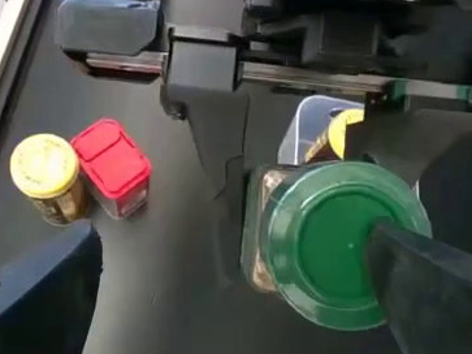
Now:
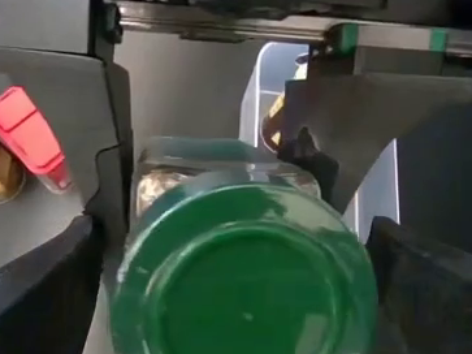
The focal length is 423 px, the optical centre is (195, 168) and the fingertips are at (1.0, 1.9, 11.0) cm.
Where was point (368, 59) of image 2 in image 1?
[413, 104]
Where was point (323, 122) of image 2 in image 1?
[379, 147]
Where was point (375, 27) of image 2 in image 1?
[417, 83]
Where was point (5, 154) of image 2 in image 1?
[80, 181]
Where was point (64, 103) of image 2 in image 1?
[214, 125]
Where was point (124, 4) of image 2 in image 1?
[247, 64]
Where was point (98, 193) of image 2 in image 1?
[225, 187]
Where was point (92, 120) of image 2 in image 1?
[230, 138]
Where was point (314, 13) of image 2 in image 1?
[374, 72]
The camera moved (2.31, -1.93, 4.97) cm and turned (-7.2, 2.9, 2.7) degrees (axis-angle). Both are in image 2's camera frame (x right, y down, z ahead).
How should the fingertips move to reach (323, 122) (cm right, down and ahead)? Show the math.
Match in image 1: (379, 147)
Lens distortion: small
Corrected for the turn = (379, 147) rotated by (7.2, -2.9, -2.7) degrees = (354, 86)
Parallax in y = 86 - 122 = -36 px
Pixels from centre = 86 - 168 = -82 px
Depth = (focal length * move down - pixels from centre * move ahead) / parallax = (423 * (-1.93) - (-82) * 4.97) / (-36) = (-816.39 - (-407.54)) / (-36) = -408.85 / (-36) = 11.4 cm
Right of the camera = (x - centre x) * depth / focal length = (323 - 195) * 11.4 / 423 = 3.4 cm
Down from the camera = (y - centre y) * depth / focal length = (122 - 168) * 11.4 / 423 = -1.2 cm
From the fingertips = (right, down, depth) - fingertips = (3.4, -1.2, 11.4) - (1.0, 1.9, 11.0) = (2.4, -3.1, 0.4) cm
Would the fingertips close on that exact spot? no
